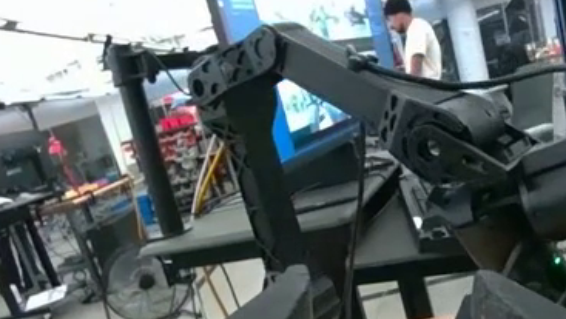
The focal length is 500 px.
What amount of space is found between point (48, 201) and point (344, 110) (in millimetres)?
4016

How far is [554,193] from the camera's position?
0.297 metres

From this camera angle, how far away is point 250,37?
0.454 metres

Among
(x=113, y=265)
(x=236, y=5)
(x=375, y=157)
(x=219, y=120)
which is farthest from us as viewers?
(x=113, y=265)

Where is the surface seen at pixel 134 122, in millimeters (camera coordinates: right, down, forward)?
(-264, -64, 955)

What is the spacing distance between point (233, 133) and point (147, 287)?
3.195 m

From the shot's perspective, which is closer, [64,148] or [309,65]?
[309,65]

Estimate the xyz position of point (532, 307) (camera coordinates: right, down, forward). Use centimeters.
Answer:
(4.2, 2.5, 7.8)

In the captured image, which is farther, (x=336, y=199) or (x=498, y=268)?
(x=336, y=199)

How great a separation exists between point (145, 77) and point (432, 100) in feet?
2.401

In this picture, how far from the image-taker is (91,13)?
160.05 inches

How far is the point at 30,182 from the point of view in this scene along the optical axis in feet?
13.761

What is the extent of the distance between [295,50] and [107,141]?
4317 mm

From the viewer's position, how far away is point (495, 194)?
0.332m

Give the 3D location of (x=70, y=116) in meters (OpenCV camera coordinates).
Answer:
(-1.736, -0.343, 4.418)

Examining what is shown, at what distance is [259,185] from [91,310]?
3.886 metres

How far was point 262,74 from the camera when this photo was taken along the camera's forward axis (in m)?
0.461

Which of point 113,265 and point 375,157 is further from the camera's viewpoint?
point 113,265

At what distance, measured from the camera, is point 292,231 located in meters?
0.530

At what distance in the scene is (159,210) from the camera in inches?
38.26

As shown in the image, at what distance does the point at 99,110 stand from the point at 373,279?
4.060m

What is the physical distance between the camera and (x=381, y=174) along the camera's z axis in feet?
3.670

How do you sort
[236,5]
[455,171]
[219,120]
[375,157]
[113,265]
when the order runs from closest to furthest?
[455,171], [219,120], [236,5], [375,157], [113,265]
